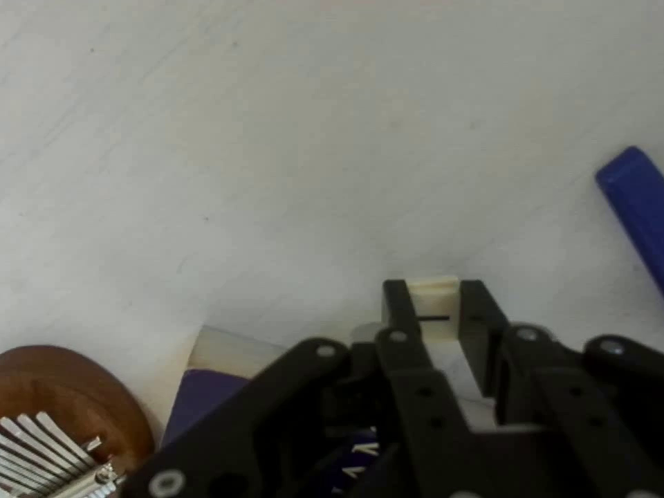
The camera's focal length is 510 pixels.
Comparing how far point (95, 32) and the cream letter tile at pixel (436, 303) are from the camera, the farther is the cream letter tile at pixel (436, 303).
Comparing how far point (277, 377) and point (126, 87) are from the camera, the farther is point (126, 87).
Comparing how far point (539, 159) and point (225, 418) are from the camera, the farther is point (539, 159).
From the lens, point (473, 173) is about 16.2 centimeters away.
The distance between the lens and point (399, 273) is 17.4 centimeters.
